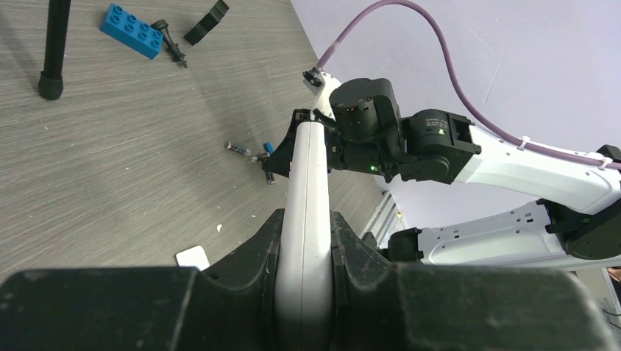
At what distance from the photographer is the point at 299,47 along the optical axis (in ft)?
2.482

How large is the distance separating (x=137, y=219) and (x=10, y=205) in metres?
0.103

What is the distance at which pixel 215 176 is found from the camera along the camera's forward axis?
17.28 inches

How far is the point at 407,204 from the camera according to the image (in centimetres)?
88.6

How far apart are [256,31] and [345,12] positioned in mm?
258

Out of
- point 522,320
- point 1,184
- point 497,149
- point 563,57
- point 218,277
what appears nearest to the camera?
point 522,320

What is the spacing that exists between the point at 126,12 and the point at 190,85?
0.112 meters

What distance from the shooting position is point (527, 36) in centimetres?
63.9

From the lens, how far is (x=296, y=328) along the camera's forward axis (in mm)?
82

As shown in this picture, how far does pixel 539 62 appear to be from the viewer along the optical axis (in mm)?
645

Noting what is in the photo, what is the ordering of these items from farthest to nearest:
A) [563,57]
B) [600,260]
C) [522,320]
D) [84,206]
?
[563,57], [600,260], [84,206], [522,320]

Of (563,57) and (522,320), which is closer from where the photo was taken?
(522,320)

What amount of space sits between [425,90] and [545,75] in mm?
236

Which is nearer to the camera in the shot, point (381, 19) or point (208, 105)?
point (208, 105)

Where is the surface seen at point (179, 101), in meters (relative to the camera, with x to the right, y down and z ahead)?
(-0.178, -0.101, 0.431)

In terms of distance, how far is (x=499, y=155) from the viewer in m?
0.355

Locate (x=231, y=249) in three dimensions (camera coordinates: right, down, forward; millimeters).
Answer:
(-105, 99, 422)

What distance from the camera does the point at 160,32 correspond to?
42.0 centimetres

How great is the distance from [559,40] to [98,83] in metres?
0.793

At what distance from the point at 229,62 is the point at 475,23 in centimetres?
52.1

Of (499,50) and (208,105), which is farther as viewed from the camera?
(499,50)

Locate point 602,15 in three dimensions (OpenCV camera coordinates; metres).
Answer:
(0.539, -0.296, 0.583)

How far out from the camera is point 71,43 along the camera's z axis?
13.44 inches
